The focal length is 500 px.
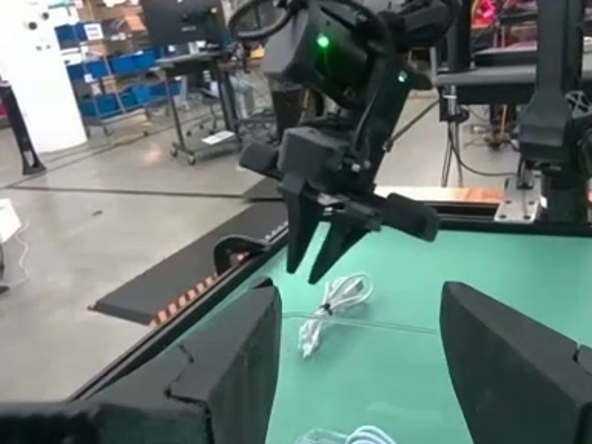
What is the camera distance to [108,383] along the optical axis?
0.503 metres

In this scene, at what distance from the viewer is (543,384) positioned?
6.6 cm

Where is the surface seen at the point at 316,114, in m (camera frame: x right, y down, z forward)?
(0.018, -0.092, 0.429)

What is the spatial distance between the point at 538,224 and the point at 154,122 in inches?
224.23

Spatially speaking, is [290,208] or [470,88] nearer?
[290,208]

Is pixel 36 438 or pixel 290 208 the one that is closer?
pixel 36 438

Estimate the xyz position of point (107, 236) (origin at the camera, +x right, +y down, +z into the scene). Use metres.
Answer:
(-1.242, 0.096, 3.349)

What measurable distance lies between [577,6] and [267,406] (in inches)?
22.81

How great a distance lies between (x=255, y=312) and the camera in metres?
0.087

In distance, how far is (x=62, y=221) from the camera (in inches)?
149.27

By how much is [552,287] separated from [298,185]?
0.312 m

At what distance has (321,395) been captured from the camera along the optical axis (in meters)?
0.441

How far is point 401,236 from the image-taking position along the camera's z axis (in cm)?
69.8

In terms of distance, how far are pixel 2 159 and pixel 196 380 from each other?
6.309m

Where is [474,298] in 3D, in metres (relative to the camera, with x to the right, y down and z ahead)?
(0.034, 0.014, 0.094)

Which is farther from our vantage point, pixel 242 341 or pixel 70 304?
pixel 70 304

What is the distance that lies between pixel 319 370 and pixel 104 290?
2416mm

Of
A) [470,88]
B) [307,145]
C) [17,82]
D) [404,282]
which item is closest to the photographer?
[307,145]

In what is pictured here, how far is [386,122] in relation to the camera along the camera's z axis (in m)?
0.420

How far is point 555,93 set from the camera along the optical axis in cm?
54.5

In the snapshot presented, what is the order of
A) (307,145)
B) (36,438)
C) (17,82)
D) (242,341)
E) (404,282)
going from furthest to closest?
(17,82)
(404,282)
(307,145)
(242,341)
(36,438)

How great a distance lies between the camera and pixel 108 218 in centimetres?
366.2

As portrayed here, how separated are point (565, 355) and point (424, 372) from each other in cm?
40.1
